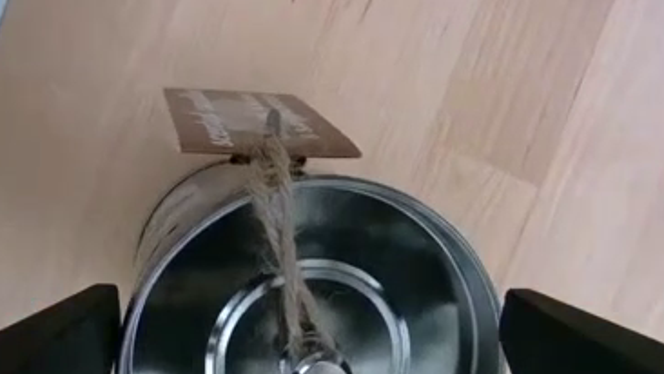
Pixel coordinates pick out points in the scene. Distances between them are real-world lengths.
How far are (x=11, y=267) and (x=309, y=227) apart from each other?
0.118 m

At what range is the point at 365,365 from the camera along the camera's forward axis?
0.119 metres

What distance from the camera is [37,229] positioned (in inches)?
6.99

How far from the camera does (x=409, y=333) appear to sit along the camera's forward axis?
0.401 ft

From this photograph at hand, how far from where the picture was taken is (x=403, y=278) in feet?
0.397

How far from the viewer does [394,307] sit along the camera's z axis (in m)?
0.121

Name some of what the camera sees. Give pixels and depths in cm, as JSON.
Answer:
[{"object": "silver tin", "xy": [302, 358], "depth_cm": 11.2}]

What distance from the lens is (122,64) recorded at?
18.1cm

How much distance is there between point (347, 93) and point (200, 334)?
0.374 feet

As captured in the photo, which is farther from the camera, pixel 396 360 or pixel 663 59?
pixel 663 59

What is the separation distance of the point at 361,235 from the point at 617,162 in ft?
0.506

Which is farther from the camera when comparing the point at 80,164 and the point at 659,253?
the point at 659,253

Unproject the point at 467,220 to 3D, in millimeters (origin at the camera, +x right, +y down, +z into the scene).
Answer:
(47, 12, 219)

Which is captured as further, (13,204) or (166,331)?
(13,204)

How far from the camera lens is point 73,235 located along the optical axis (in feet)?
0.593

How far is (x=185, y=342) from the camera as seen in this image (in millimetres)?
110

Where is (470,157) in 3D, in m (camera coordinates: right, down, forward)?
(0.048, -0.010, 0.217)

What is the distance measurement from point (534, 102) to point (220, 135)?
0.431 ft
